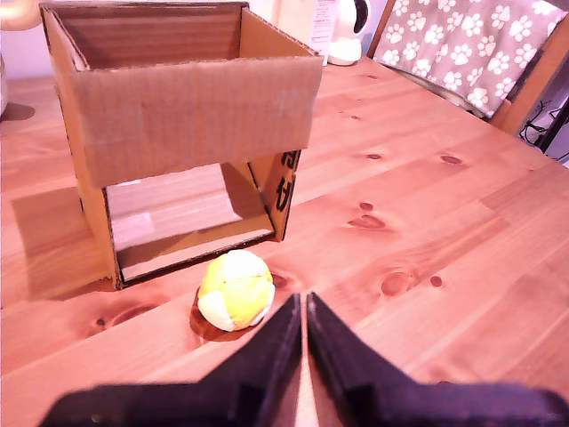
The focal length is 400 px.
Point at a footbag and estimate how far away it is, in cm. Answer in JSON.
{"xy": [236, 288], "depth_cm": 27.2}
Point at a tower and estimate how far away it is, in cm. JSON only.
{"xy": [191, 124], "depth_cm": 24.0}
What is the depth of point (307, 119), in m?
0.286
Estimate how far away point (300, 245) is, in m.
0.373
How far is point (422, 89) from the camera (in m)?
0.701
